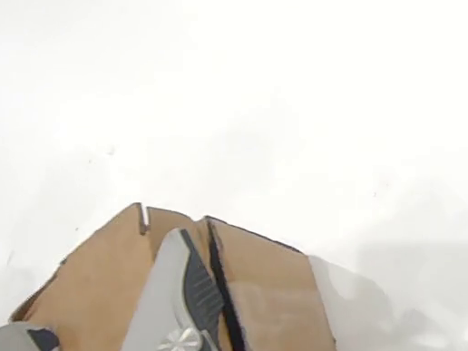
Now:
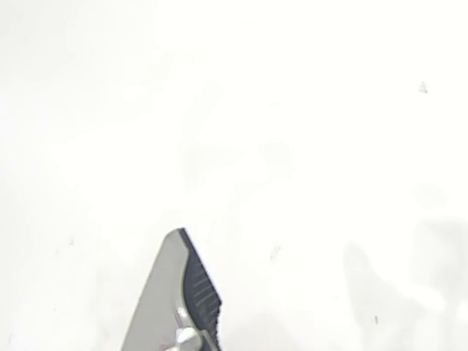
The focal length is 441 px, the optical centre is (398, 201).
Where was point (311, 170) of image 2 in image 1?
[436, 102]
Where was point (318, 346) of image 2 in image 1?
[433, 304]
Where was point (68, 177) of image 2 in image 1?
[117, 77]
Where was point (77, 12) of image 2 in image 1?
out of view
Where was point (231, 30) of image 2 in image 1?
out of view
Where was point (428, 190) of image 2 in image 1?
out of view
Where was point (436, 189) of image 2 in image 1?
out of view
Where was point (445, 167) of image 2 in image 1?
out of view
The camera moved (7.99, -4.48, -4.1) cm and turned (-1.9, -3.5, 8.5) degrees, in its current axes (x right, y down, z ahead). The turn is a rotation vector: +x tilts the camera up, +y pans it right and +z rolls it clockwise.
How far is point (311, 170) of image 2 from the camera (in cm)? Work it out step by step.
Same point in image 1: (436, 102)
Lens distortion: small
With the camera's turn undone = (436, 102) rotated by (1.9, 3.5, -8.5) degrees = (447, 79)
Shift in x = 447 - 311 = 136 px
Pixels from centre = 447 - 398 = 49 px
Depth = (focal length * move right - pixels from centre * move ahead) / shift = (441 * 7.99 - 49 * (-4.1)) / 136 = (3523.59 - (-200.9)) / 136 = 3724.49 / 136 = 27.4 cm
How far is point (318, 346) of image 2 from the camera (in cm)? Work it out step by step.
Same point in image 1: (433, 304)
Lens distortion: small
With the camera's turn undone = (433, 304) rotated by (1.9, 3.5, -8.5) degrees = (474, 281)
Shift in x = 474 - 318 = 156 px
Pixels from centre = 474 - 398 = 76 px
Depth = (focal length * move right - pixels from centre * move ahead) / shift = (441 * 7.99 - 76 * (-4.1)) / 156 = (3523.59 - (-311.6)) / 156 = 3835.19 / 156 = 24.6 cm
